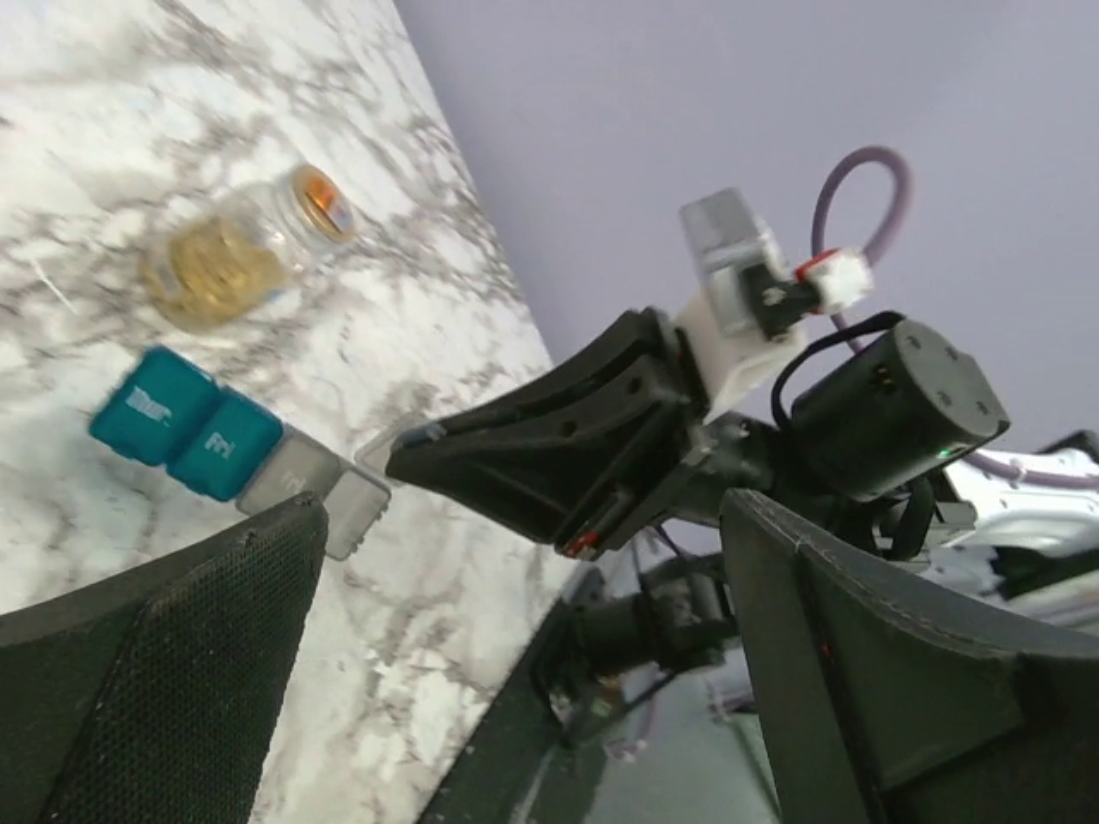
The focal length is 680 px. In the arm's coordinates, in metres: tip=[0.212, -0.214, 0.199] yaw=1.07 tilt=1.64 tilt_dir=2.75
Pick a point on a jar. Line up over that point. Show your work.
Jar: at (268, 232)
Going straight down, the gripper lands at: (26, 704)
Error right in the picture ≈ -0.040 m (as if seen from straight overhead; perspective puts the point's pixel right of the landing spot)
Error up in the picture ≈ 0.177 m
Picture right, in the arm's axes = (cos(yaw), sin(yaw)) = (cos(1.07), sin(1.07)) = (0.480, 0.877)
Picture up, in the arm's axes = (-sin(yaw), cos(yaw)) = (-0.877, 0.480)
Move = error right × picture right + error up × picture up = -0.040 × (0.480, 0.877) + 0.177 × (-0.877, 0.480) = (-0.174, 0.050) m
Target = tip + move = (0.212, -0.214) + (-0.174, 0.050) = (0.038, -0.164) m
Distance to move = √((-0.174)² + 0.050²) = 0.181 m
Already lined up (within 0.02 m)? 0.181 ≥ 0.02, so no
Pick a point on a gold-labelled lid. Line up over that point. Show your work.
Gold-labelled lid: at (321, 201)
Going straight down, the gripper lands at: (26, 704)
Error right in the picture ≈ -0.035 m (as if seen from straight overhead; perspective puts the point's pixel right of the landing spot)
Error up in the picture ≈ 0.191 m
Picture right, in the arm's axes = (cos(yaw), sin(yaw)) = (cos(1.07), sin(1.07)) = (0.480, 0.877)
Picture up, in the arm's axes = (-sin(yaw), cos(yaw)) = (-0.877, 0.480)
Move = error right × picture right + error up × picture up = -0.035 × (0.480, 0.877) + 0.191 × (-0.877, 0.480) = (-0.184, 0.061) m
Target = tip + move = (0.212, -0.214) + (-0.184, 0.061) = (0.028, -0.153) m
Distance to move = √((-0.184)² + 0.061²) = 0.194 m
Already lined up (within 0.02 m)? 0.194 ≥ 0.02, so no
